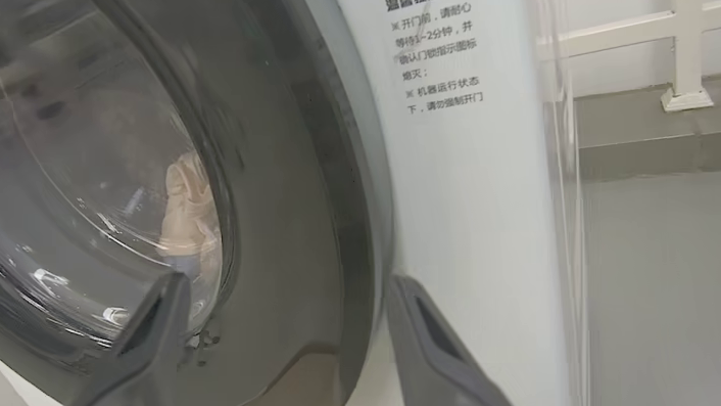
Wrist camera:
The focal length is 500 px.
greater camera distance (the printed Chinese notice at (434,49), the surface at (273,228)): the surface at (273,228)
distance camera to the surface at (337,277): 21.5 cm
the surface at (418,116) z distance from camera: 20.3 cm
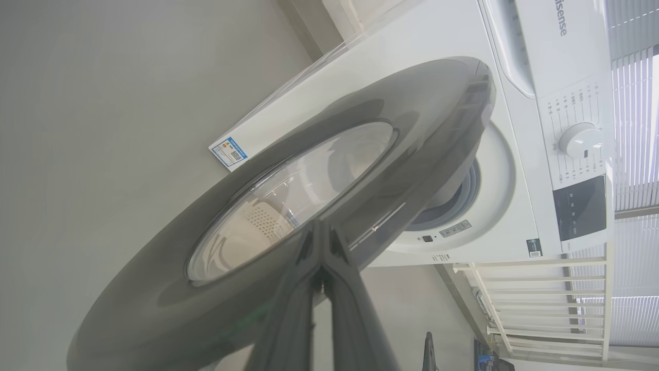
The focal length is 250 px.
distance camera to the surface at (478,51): 34.4 cm
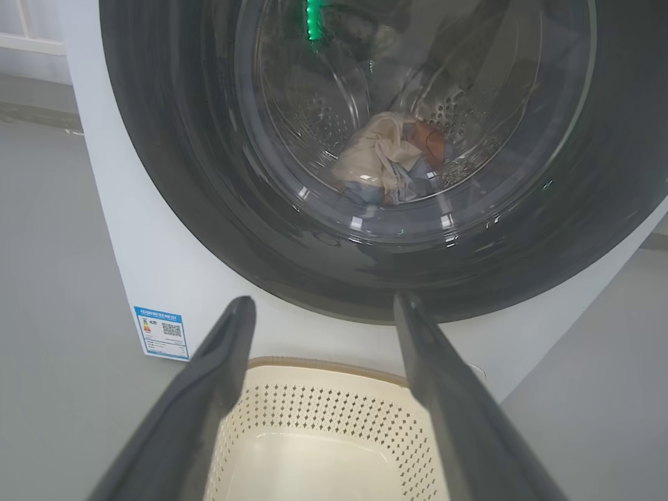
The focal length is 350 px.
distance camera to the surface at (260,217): 34.3 cm
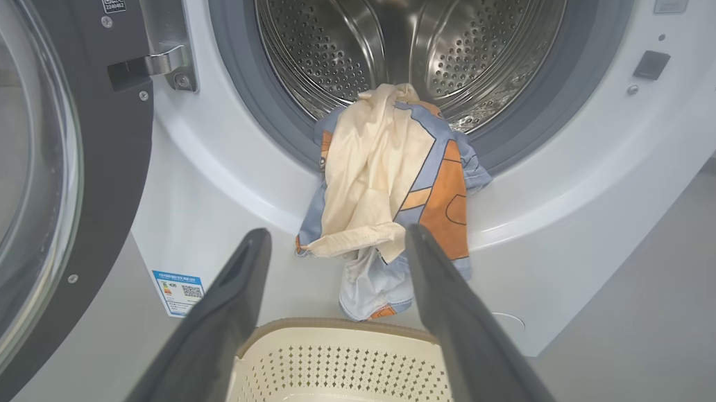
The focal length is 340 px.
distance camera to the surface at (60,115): 19.0 cm
